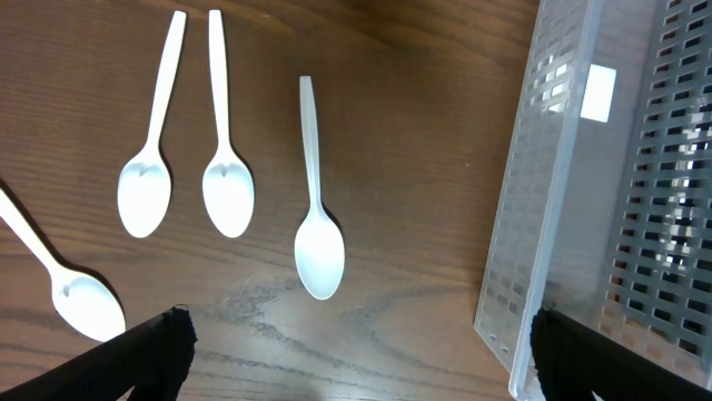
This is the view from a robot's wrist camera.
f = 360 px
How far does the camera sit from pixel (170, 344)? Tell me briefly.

Along the camera's viewing axis, pixel (170, 344) is 8.6 centimeters out.

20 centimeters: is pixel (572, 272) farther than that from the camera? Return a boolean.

True

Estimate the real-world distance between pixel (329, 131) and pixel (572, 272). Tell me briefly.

The estimated distance from pixel (572, 272) to pixel (329, 131) is 23.5 centimeters.

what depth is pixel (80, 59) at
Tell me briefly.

The z-distance from the camera to pixel (80, 59) is 26.0 centimeters.

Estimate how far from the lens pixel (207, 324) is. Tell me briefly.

The scene depth at pixel (207, 324) is 27.8 centimeters.

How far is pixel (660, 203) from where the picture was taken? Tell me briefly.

From the lens, pixel (660, 203) is about 27.3 centimeters away.

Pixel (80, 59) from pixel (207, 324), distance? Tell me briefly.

As the crow flies, pixel (80, 59) to pixel (207, 324) is 21.7 centimeters.

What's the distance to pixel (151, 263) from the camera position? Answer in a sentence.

The distance from the camera to pixel (151, 263) comes out to 27.2 centimeters.

